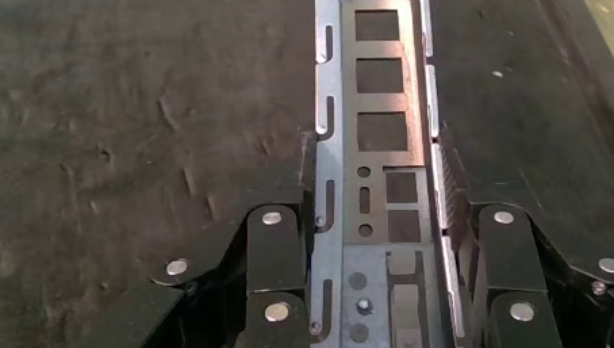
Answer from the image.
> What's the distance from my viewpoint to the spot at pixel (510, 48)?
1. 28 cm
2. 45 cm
1.
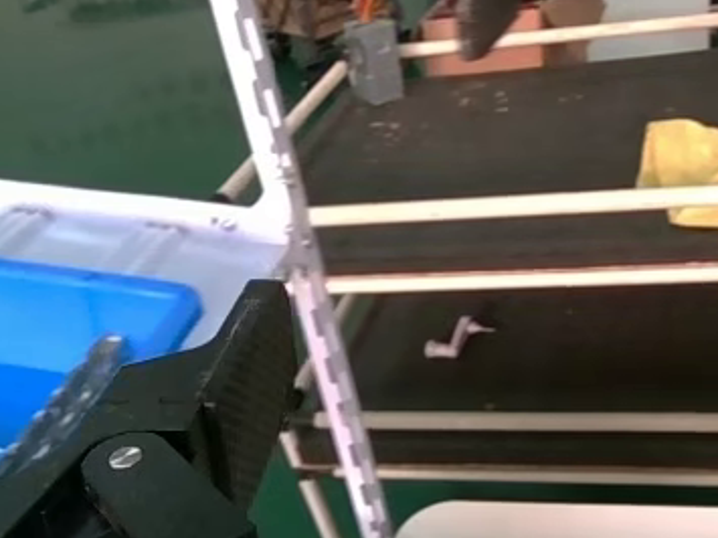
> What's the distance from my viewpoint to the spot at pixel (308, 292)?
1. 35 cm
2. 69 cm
2.
